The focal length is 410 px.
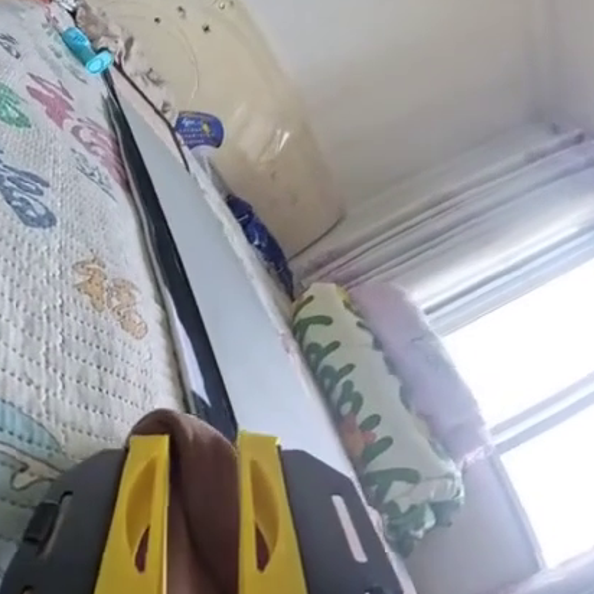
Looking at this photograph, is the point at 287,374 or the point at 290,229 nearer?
the point at 287,374

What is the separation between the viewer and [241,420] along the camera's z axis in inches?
14.68

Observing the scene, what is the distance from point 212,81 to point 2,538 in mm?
2447

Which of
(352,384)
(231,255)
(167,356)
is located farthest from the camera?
(352,384)

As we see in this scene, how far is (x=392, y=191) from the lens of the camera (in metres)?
3.166

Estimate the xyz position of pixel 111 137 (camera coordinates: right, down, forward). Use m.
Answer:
(-0.301, -0.297, 0.656)

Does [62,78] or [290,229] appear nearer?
[62,78]

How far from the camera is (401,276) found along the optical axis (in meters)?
2.560

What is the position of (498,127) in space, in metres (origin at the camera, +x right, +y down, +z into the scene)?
(1.658, -1.456, 3.141)

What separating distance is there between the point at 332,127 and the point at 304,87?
348mm

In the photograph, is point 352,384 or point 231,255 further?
point 352,384

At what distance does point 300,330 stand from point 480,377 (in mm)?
1360

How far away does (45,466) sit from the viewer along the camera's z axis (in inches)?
5.39

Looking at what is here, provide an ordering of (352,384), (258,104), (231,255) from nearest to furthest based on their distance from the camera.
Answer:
(231,255)
(352,384)
(258,104)

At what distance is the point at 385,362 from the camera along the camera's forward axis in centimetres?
170.3

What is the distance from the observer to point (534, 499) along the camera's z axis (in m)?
1.902

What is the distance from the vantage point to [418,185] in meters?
3.058

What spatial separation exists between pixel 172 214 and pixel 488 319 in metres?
2.550

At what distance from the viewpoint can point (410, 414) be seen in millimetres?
1490

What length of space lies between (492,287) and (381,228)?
863mm

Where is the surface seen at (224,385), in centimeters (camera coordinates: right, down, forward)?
(-7.1, 8.6, 38.8)

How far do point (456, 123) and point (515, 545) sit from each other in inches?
111.75

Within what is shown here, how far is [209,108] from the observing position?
2220mm
